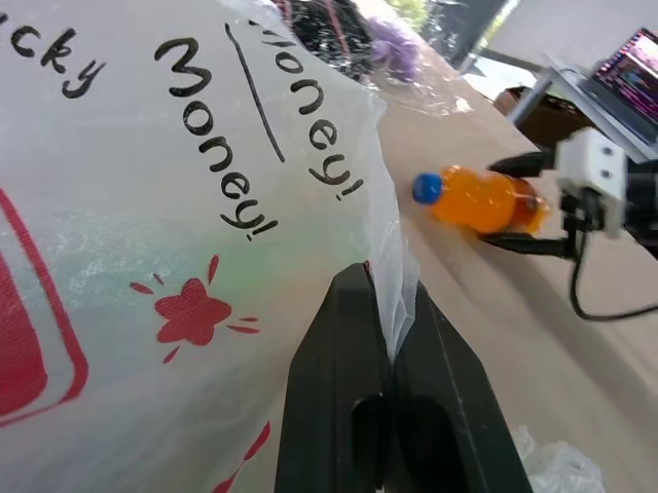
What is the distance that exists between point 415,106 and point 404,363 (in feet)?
1.616

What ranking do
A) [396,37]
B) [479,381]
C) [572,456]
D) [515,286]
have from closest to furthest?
[479,381] < [572,456] < [515,286] < [396,37]

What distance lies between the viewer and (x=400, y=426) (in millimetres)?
61

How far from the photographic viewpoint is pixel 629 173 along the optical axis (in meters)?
0.280

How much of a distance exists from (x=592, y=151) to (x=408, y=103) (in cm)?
26.7

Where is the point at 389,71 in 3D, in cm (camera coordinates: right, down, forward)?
(7.4, -22.2, 50.9)

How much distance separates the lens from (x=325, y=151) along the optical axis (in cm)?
9.7

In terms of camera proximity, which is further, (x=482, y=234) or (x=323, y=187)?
(x=482, y=234)

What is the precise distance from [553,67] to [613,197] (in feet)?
3.385

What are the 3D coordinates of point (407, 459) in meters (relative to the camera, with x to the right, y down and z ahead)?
(0.012, 0.032, 0.062)

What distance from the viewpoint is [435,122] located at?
0.503 metres

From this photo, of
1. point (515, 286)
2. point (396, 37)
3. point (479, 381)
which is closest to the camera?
point (479, 381)

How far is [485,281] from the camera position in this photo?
350 mm

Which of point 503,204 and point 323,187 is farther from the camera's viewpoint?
point 503,204

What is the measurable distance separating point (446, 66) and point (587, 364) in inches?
20.10

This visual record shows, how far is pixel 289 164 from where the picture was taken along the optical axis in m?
0.099

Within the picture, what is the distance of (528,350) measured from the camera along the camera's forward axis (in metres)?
0.320

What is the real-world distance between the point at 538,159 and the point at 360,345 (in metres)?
0.343

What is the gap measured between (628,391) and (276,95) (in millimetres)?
397

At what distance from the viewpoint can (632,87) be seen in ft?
3.497

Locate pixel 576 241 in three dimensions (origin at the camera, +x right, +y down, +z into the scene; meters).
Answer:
(0.190, -0.005, 0.313)

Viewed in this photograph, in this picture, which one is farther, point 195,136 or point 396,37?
point 396,37

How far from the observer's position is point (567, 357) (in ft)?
1.100
